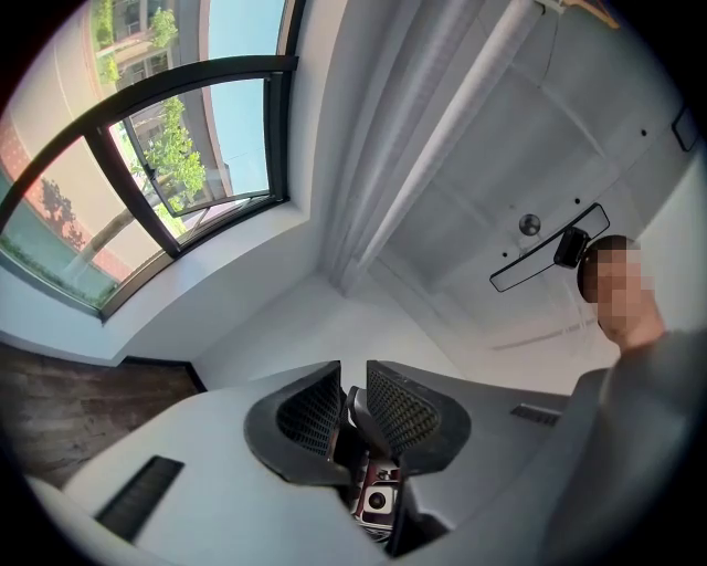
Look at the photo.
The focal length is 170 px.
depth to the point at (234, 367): 1.4 meters
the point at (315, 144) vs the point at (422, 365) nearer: the point at (315, 144)
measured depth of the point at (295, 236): 1.2 meters
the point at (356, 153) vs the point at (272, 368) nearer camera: the point at (356, 153)
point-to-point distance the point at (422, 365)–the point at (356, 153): 2.3 meters
